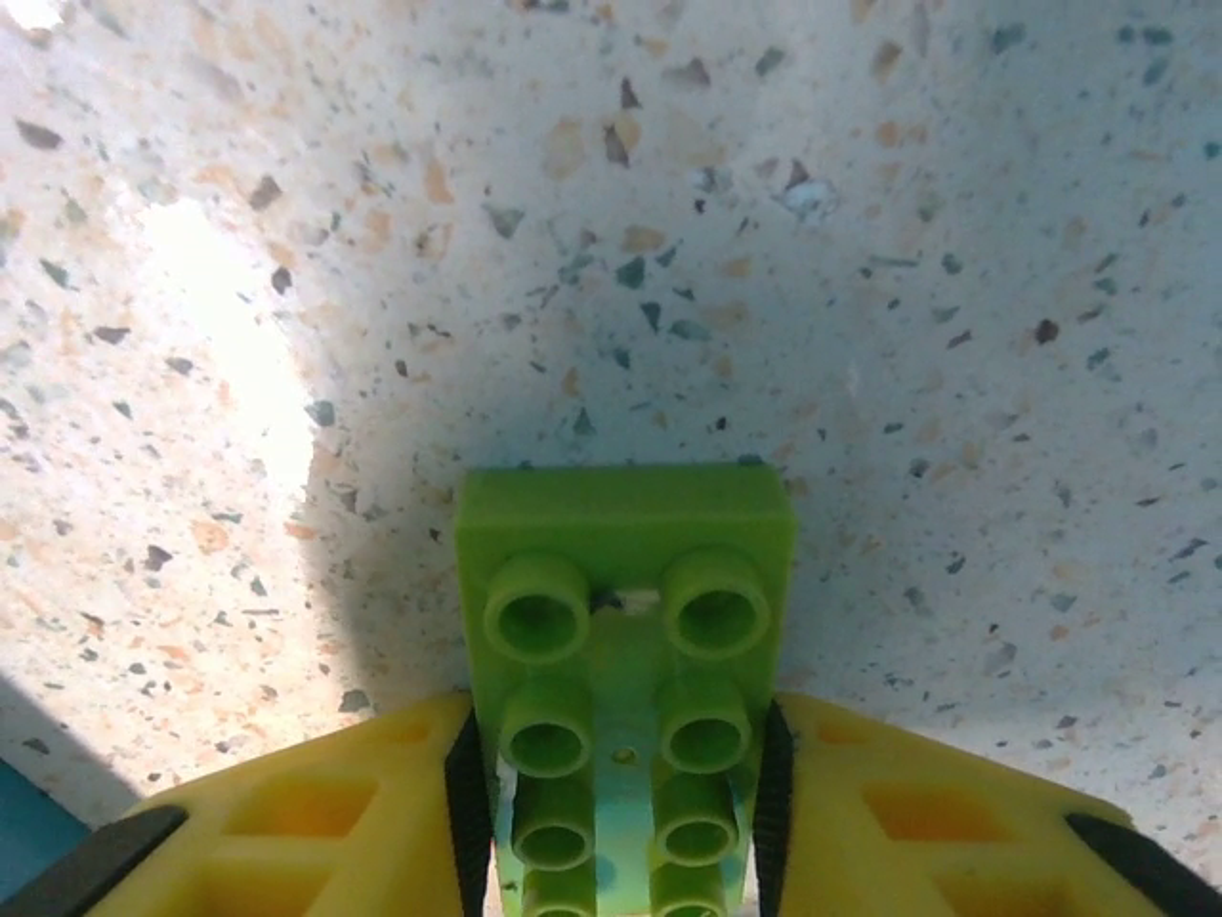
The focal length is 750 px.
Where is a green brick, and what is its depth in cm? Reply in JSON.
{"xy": [625, 587], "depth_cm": 7.1}
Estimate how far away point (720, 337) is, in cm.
6.9
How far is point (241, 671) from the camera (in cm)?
8.6
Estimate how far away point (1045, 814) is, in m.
0.060
